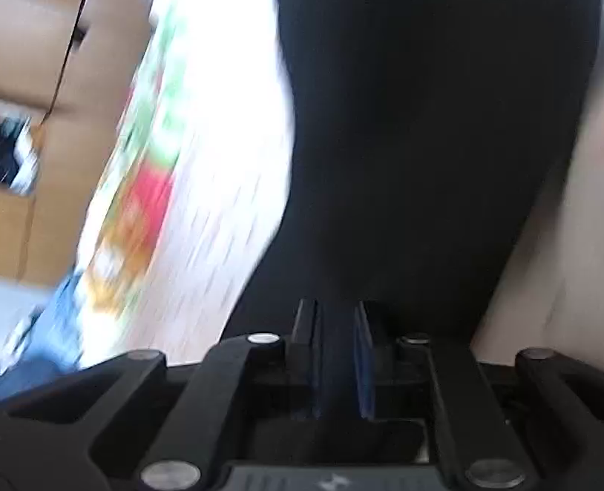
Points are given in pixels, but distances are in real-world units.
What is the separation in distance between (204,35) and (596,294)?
0.500 m

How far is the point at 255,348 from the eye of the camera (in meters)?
0.094

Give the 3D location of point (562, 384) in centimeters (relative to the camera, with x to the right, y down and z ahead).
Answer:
(4.0, 2.2, 7.7)

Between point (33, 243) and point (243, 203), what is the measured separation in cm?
224.7

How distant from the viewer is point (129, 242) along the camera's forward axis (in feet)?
2.251

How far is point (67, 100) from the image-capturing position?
2.051 metres

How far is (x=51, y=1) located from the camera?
185.1 cm

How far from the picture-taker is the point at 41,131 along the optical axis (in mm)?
2106

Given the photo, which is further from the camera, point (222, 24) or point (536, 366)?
point (222, 24)

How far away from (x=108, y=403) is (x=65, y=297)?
3.515ft

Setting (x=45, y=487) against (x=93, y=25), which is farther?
(x=93, y=25)

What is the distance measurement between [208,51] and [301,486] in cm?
49.0

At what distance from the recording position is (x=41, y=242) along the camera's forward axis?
225.8 cm

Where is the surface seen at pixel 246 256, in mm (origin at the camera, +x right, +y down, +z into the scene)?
(-29, 6, 293)

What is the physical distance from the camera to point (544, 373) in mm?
80

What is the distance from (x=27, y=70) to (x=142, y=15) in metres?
0.524

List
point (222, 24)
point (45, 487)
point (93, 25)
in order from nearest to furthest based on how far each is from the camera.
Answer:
point (45, 487) → point (222, 24) → point (93, 25)

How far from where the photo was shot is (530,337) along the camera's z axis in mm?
122

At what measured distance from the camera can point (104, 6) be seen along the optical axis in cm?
193.5

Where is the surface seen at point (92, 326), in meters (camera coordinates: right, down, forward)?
(-0.350, 0.141, 0.872)

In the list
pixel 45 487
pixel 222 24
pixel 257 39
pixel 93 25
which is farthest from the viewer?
pixel 93 25

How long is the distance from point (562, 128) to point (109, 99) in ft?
7.354

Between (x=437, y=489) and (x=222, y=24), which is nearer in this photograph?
(x=437, y=489)
